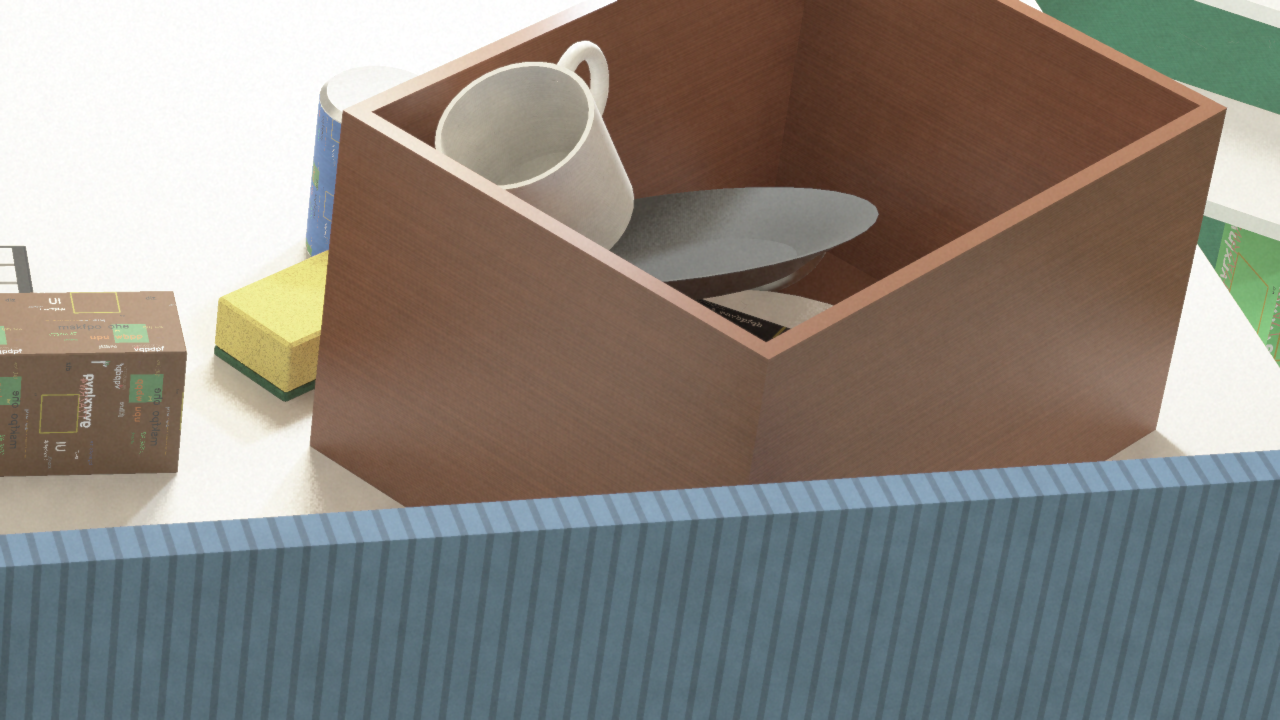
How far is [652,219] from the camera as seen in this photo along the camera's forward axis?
265.2 cm

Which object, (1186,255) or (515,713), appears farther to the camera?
(1186,255)

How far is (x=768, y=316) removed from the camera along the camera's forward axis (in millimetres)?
2753

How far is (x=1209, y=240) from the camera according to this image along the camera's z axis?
447.0 cm

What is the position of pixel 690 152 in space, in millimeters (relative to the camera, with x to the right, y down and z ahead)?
(30, -122, 2769)

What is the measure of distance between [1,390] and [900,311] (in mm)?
491

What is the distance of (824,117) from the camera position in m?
2.813

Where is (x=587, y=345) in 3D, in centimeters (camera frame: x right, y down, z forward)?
(-2.7, -0.8, 243.7)

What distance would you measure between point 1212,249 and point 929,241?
1.707m

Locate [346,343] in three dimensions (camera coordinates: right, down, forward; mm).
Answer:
(-161, -9, 2568)

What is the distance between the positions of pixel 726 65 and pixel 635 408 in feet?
1.261

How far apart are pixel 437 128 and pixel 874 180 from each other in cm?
38.9

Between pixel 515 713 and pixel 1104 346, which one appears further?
pixel 1104 346

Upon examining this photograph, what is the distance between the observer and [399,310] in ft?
8.295

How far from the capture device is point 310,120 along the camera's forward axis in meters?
2.911

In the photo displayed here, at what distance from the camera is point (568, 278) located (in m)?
2.429

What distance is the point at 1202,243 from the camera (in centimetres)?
446.4

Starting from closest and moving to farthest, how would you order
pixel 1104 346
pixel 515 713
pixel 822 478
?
pixel 515 713 → pixel 822 478 → pixel 1104 346

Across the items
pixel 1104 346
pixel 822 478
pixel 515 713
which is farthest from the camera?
pixel 1104 346

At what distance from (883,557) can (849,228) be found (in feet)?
2.335

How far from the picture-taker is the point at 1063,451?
2.657m

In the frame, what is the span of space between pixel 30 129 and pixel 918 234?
0.546 metres
